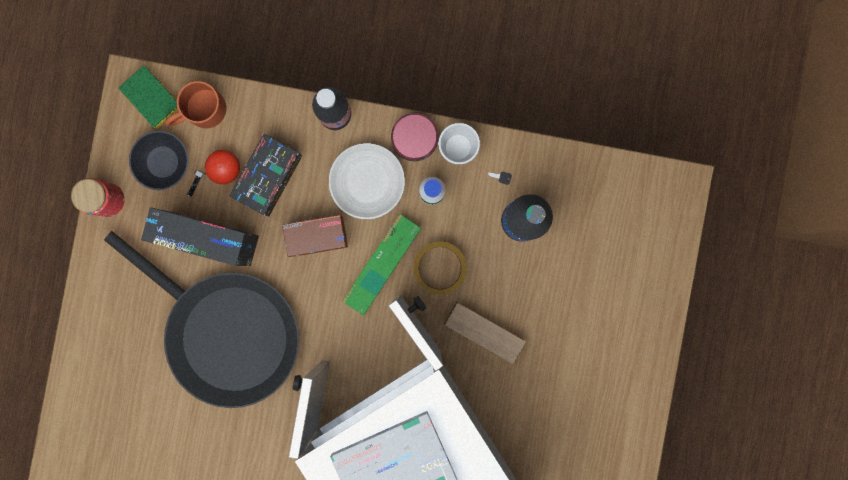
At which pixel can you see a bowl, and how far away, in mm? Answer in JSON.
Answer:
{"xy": [366, 181], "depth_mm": 2432}

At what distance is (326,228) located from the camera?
7.715ft

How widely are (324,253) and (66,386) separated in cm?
52.3

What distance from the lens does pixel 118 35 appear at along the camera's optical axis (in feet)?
10.700

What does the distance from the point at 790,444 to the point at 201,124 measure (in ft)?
5.560

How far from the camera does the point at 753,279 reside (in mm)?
3251

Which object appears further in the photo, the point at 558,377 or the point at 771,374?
the point at 771,374

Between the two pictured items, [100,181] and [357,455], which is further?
[100,181]

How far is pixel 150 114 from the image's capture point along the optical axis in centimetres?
240.9

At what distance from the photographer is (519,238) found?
2295 mm

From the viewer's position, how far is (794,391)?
127.78 inches

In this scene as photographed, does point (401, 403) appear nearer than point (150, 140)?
Yes

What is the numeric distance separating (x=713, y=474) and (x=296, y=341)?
1314mm

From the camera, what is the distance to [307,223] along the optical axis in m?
2.352

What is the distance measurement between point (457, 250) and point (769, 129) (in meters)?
1.202

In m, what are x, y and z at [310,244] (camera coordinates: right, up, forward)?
(-0.198, -0.008, 2.351)

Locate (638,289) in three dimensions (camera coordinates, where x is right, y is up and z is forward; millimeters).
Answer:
(388, -89, 2433)

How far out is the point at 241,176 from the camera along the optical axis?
2.360 m
